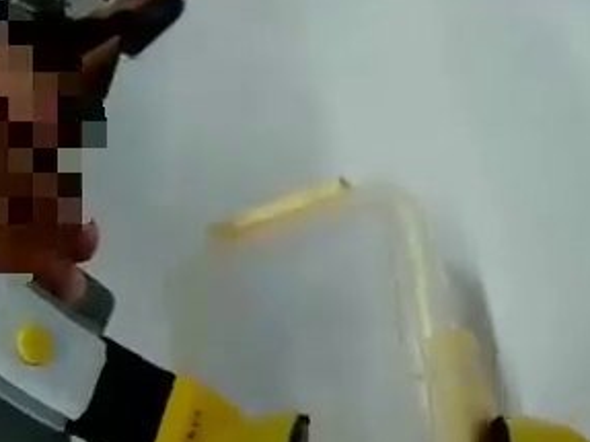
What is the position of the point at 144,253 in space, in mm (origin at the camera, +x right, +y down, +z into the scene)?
(-117, 24, 323)

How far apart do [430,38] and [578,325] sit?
0.622ft

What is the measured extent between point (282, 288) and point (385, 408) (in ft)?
0.284

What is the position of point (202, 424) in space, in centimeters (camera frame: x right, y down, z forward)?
(-2.6, 5.2, 10.3)

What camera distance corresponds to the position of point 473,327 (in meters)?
0.174

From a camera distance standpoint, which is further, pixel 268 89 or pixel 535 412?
pixel 268 89

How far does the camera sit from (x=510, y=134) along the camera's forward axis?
0.194 m

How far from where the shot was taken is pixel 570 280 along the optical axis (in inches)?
6.14

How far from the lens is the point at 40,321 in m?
0.082

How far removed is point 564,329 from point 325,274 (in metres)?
0.121

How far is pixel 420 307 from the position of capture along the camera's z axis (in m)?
0.183

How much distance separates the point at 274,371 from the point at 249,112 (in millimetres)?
181

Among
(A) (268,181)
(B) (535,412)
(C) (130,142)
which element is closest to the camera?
(B) (535,412)

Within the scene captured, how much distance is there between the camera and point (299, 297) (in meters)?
0.231

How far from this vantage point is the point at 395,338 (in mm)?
192

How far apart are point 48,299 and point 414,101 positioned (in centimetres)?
20.9

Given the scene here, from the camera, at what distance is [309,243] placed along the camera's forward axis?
238 mm

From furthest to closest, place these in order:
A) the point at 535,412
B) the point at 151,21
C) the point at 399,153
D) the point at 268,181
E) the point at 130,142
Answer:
the point at 151,21 > the point at 130,142 > the point at 268,181 > the point at 399,153 > the point at 535,412

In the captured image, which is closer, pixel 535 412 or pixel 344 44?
pixel 535 412

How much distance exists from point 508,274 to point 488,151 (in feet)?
0.211

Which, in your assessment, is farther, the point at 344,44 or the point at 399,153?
the point at 344,44

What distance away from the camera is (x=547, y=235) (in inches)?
6.62

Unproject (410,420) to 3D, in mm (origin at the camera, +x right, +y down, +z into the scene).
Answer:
(48, 89, 175)
